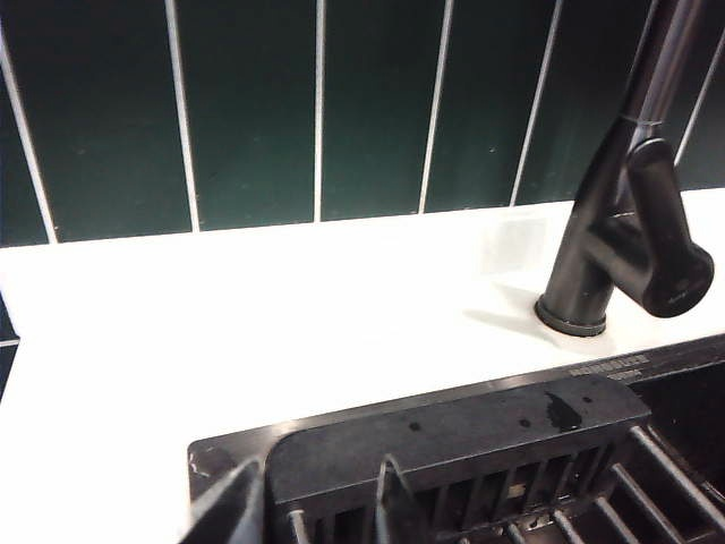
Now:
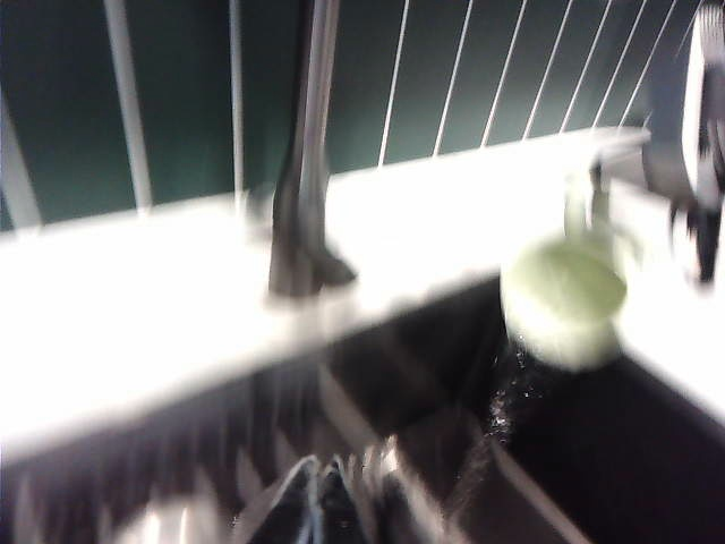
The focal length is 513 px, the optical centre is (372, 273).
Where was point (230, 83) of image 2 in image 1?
[534, 67]
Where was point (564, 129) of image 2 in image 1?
out of view
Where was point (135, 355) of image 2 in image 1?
[403, 363]
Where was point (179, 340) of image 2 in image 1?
[448, 354]
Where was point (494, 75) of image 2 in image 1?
out of view
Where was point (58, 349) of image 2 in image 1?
[323, 346]
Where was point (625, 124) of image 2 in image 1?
out of view
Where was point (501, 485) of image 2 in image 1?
out of view
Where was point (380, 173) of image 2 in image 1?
hidden
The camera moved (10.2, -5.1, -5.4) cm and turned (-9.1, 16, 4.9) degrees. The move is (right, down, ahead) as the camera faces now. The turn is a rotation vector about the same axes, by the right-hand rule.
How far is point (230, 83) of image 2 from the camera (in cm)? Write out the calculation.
Match in image 1: (534, 67)
Lens distortion: small
Without the rotation = (534, 67) rotated by (9.1, -16, -4.9) degrees = (370, -31)
Disparity in x = 370 - 230 = 140 px
Pixels from centre = 370 - 372 = -2 px
Depth = (focal length * move right - pixels from centre * move ahead) / disparity = (513 * 10.2 - (-2) * (-5.4)) / 140 = (5232.6 - 10.8) / 140 = 5221.8 / 140 = 37.3 cm
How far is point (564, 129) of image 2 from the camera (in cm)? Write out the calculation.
Match in image 1: out of view, so can't triangulate
Estimated depth: about 67.9 cm
